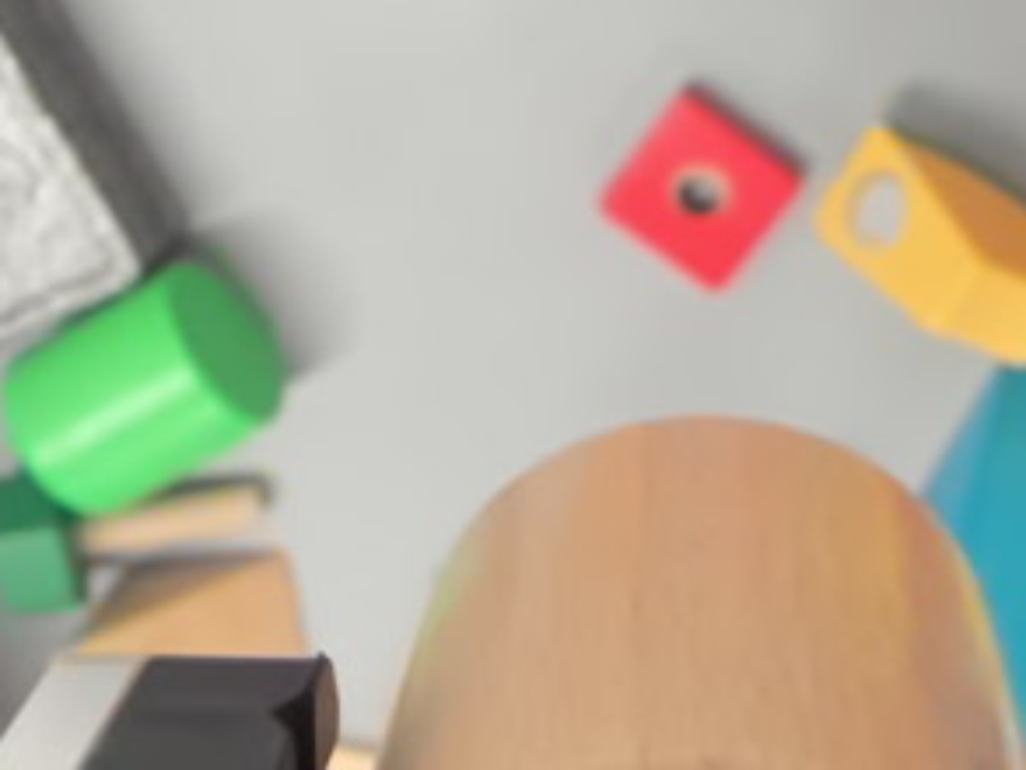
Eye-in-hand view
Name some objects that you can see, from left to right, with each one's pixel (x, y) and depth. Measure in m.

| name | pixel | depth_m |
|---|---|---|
| green cylinder block | [169, 376] | 0.386 |
| red square block | [702, 187] | 0.416 |

